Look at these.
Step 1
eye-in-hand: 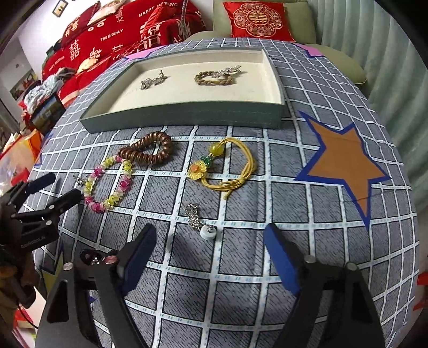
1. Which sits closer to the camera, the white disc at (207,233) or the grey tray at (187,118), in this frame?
the white disc
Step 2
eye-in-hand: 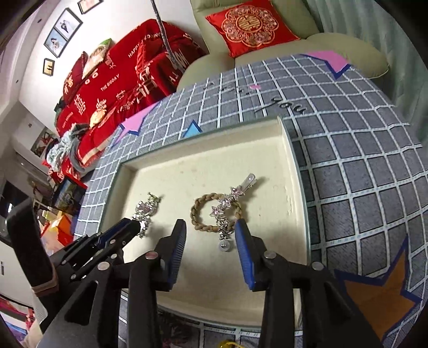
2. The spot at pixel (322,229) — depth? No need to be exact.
12 centimetres
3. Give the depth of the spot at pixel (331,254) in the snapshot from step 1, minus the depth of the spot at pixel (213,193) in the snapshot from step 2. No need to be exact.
-9 centimetres
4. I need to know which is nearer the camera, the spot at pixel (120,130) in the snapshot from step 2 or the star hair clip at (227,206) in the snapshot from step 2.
the star hair clip at (227,206) in the snapshot from step 2
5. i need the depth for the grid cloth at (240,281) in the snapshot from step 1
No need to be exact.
11 centimetres
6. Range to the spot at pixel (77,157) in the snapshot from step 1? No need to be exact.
20 centimetres
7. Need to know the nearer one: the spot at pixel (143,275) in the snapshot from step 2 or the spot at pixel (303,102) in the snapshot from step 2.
the spot at pixel (143,275) in the snapshot from step 2
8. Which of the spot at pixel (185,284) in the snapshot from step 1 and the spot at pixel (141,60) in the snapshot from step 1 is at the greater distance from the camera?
the spot at pixel (141,60) in the snapshot from step 1
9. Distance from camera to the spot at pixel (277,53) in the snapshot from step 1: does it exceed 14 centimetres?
yes
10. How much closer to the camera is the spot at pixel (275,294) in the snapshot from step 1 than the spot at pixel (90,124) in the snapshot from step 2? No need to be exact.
130 centimetres
